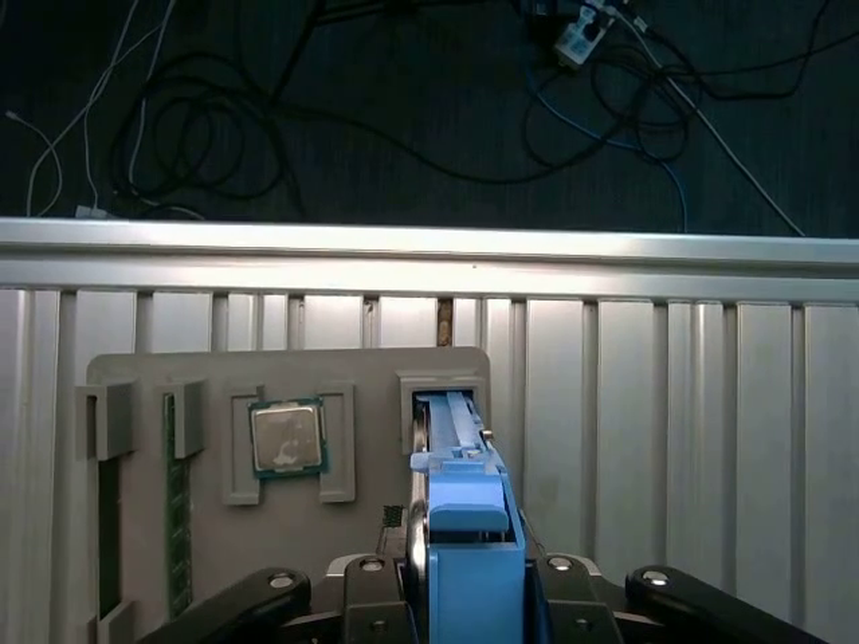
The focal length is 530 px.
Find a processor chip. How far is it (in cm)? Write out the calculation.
Position in the image: (285, 438)
Endpoints: (285, 401), (292, 476)
Size in the image = √((292 − 285)² + (476 − 401)²) = 75 px
Actual size ≈ 3.7 cm
Depth = focal length × actual size / size in the image = 530 × 3.7 / 75 = 26.1 cm
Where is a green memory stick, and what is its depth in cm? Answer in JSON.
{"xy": [172, 510], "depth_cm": 25.2}
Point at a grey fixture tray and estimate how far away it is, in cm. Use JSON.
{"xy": [216, 565], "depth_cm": 26.7}
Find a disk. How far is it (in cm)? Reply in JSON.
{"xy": [470, 538], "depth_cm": 11.5}
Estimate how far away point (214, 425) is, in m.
0.266
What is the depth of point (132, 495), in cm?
26.6
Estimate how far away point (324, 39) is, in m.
1.125
